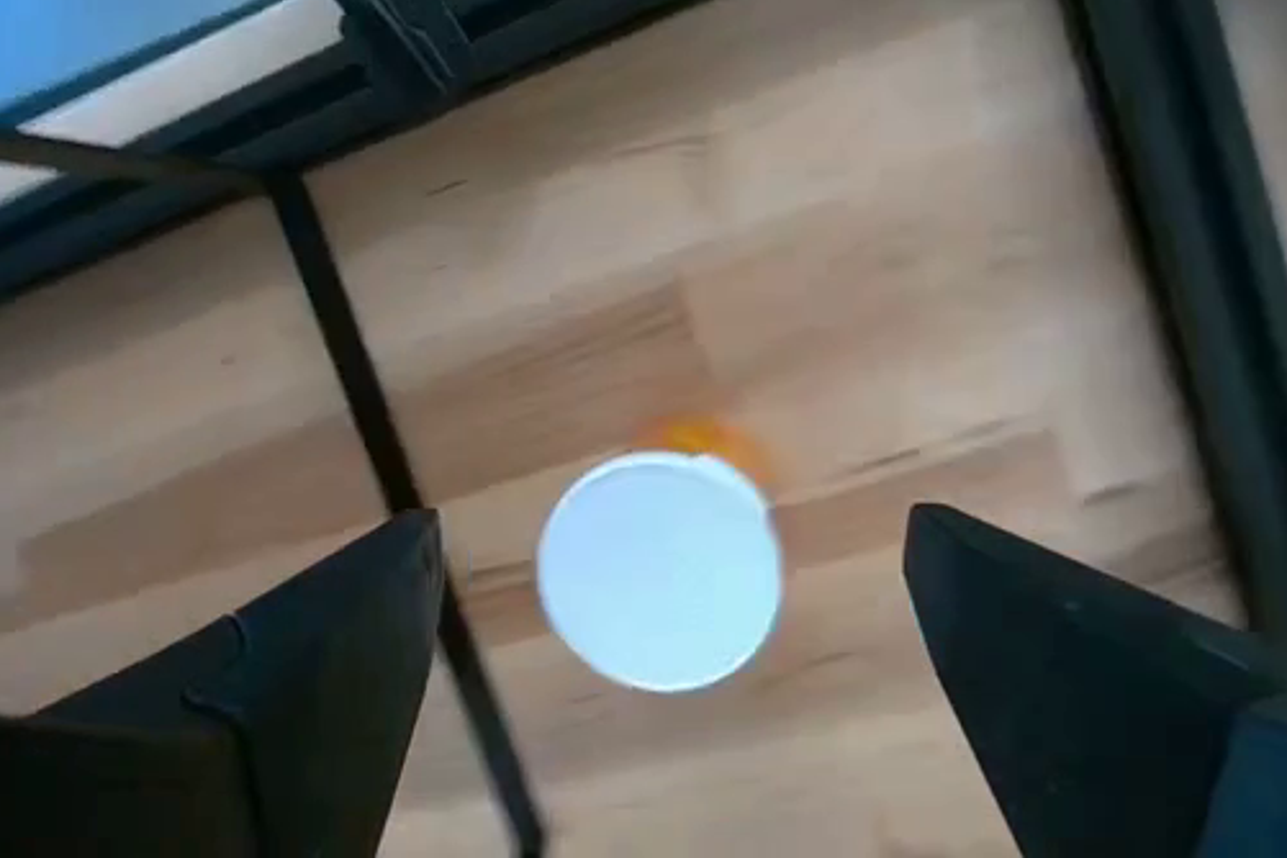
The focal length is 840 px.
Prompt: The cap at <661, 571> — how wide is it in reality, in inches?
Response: 1.8

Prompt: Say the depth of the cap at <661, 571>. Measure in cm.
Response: 15.5

